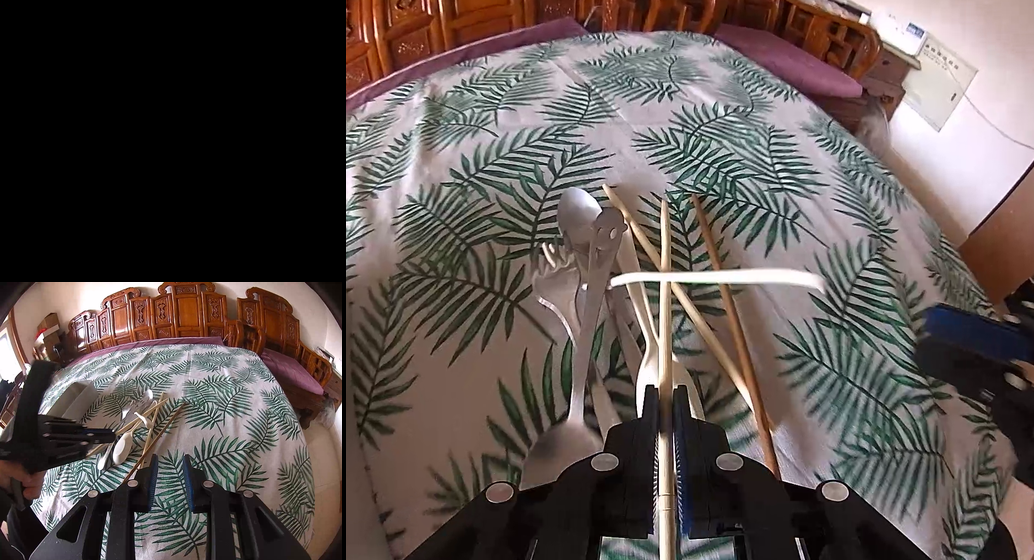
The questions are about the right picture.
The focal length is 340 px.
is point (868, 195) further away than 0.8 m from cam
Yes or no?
No
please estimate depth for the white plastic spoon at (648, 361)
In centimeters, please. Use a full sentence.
From where the picture was taken, the white plastic spoon at (648, 361) is about 15.5 cm away.
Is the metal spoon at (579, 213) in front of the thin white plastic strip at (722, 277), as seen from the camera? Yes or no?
No
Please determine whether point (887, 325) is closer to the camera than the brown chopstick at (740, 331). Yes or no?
No
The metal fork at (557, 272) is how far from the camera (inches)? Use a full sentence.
The camera sees the metal fork at (557, 272) at a depth of 6.9 in.
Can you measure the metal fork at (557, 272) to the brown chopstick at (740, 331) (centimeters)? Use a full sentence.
The distance from the metal fork at (557, 272) to the brown chopstick at (740, 331) is 10.6 cm.
